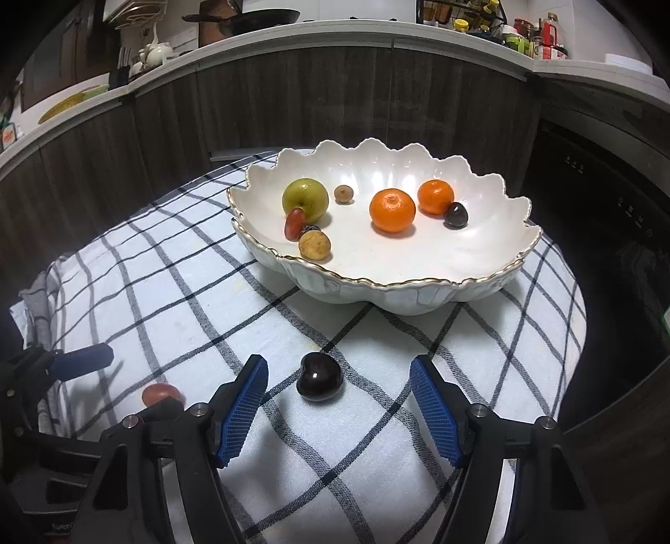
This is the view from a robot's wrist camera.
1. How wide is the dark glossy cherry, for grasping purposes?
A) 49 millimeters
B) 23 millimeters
B) 23 millimeters
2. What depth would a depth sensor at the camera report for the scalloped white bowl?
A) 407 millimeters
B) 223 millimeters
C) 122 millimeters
C) 122 millimeters
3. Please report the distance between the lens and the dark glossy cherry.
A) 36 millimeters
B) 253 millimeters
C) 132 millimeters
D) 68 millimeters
C) 132 millimeters
